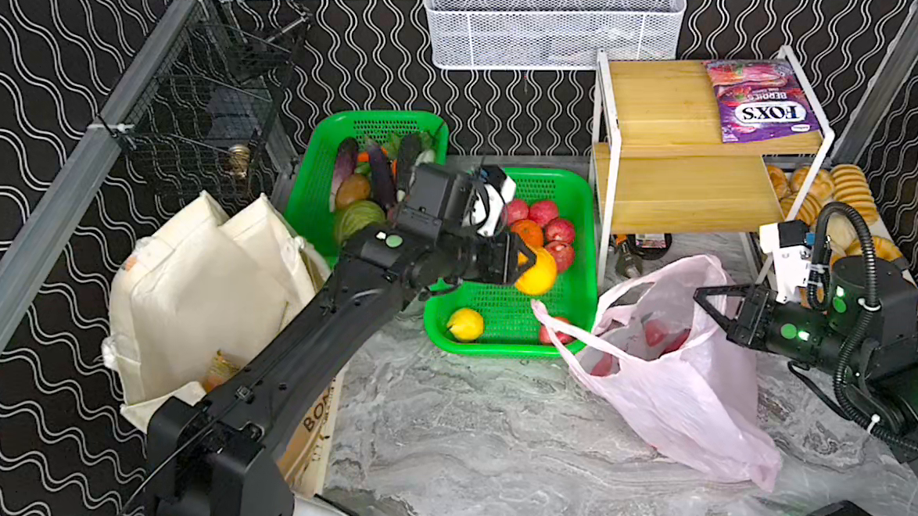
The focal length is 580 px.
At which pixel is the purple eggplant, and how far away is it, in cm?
(346, 161), 117.5 cm
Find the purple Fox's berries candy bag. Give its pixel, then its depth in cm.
(758, 100), 79.8 cm
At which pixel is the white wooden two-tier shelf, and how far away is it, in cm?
(680, 149), 79.0 cm
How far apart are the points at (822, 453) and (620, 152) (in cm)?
54.0
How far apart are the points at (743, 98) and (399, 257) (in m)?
0.524
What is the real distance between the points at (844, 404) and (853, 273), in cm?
11.8
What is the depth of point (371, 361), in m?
0.952
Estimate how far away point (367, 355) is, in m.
0.952
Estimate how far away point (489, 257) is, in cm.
70.3
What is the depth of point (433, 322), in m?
0.891
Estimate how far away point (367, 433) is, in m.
0.876
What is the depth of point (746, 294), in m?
0.635
